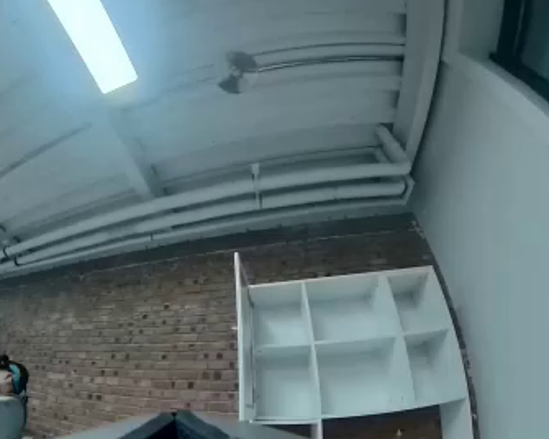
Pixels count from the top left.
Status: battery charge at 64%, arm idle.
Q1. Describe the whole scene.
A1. The view is tilted up towards a pale ceiling with a bright light and white pipes running across it. Below is a brick wall with an empty white shelving unit in front of it, and a plain light-coloured wall is on the right. Part of a person or some colourful item shows at the left edge, and a dark object pokes in at the bottom.

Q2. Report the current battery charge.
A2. 64%

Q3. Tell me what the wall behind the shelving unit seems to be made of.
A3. It seems to be made of brick.

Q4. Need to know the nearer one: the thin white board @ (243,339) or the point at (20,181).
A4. thin white board @ (243,339)

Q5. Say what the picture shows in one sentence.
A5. It shows an indoor room seen from a low angle, with an empty white cubby shelf, a brick wall and pipes along the ceiling.

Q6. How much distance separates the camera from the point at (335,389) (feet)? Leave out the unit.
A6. 3.5

